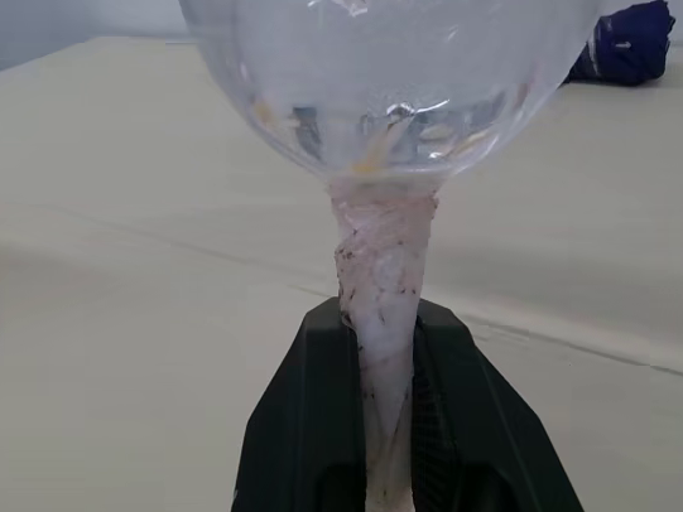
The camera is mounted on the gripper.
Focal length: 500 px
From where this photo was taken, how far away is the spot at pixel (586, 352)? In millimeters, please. 182 mm
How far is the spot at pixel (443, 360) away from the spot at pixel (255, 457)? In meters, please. 0.029 m
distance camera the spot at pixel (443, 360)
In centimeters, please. 7.1 cm
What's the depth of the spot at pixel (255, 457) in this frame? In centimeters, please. 6.0 cm
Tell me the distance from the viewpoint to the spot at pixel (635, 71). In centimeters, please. 37.2 cm
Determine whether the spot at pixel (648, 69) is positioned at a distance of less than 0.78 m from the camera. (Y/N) Y
